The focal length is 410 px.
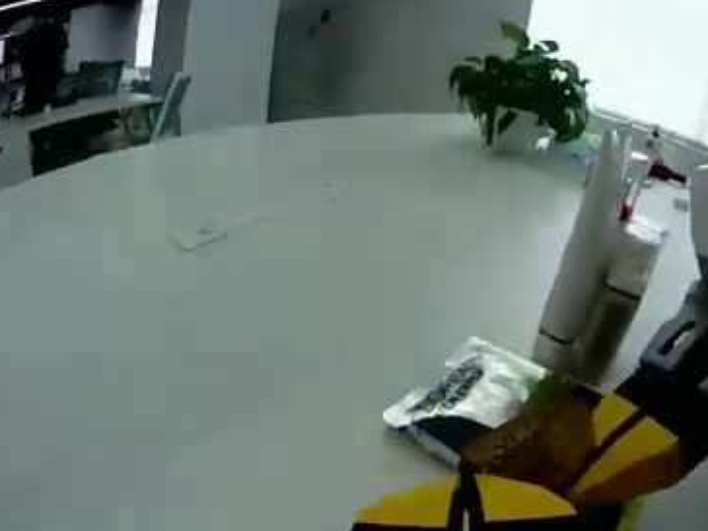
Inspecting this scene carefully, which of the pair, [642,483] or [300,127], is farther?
[300,127]

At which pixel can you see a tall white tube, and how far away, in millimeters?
(584, 257), 226 millimeters

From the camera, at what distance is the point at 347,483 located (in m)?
0.196

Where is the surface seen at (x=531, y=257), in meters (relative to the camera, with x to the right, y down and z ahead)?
(0.205, -0.011, 0.447)

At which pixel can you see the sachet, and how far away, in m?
[458, 391], 0.250 m

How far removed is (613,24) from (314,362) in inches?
101.37

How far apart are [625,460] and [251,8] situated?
3.233m

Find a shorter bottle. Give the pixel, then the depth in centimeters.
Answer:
[627,286], 22.0 centimeters

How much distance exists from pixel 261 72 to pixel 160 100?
107.5 centimetres

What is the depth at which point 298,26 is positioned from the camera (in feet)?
10.584

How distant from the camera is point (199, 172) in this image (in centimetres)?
67.0

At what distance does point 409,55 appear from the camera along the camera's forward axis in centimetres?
269.2

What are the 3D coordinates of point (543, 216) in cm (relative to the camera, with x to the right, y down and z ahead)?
(28.7, -7.8, 58.0)

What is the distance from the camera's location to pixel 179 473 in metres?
0.193

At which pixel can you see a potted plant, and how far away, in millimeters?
(522,84), 868 millimeters

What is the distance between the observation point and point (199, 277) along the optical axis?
1.225 ft

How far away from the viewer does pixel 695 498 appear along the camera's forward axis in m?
0.156

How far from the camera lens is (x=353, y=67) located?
119.03 inches

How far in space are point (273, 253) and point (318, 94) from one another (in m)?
3.242

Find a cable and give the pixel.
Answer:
(212,230)

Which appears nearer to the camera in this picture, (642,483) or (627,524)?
(642,483)

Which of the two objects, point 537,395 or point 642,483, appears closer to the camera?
point 642,483

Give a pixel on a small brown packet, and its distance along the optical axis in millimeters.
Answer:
[535,434], 120 millimeters
